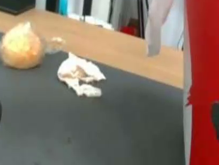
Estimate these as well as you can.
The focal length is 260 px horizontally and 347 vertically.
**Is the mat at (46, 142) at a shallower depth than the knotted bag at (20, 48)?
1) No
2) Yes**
2

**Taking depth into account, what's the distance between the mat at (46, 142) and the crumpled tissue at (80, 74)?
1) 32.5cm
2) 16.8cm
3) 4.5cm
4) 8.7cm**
2

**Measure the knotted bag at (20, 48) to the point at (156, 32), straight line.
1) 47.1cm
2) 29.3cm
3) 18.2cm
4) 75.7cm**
2

